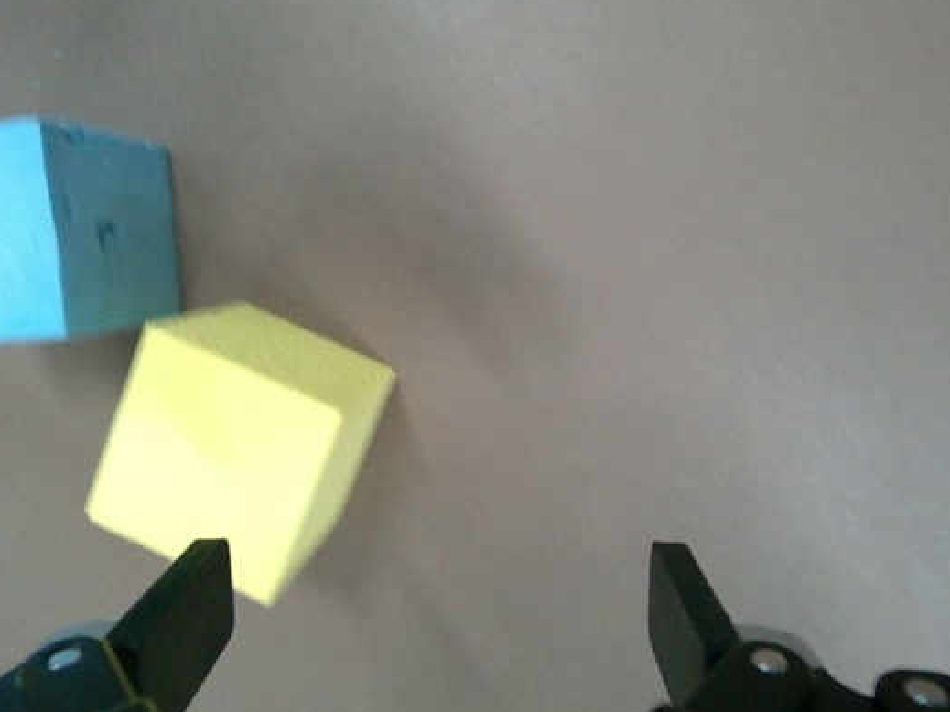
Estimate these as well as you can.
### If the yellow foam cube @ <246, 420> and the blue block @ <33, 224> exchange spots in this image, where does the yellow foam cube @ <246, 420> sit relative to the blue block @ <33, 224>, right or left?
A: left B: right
A

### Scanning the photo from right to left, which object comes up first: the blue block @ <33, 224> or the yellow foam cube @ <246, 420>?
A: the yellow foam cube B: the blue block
A

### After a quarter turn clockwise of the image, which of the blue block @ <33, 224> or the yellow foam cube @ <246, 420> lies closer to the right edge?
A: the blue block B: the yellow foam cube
A

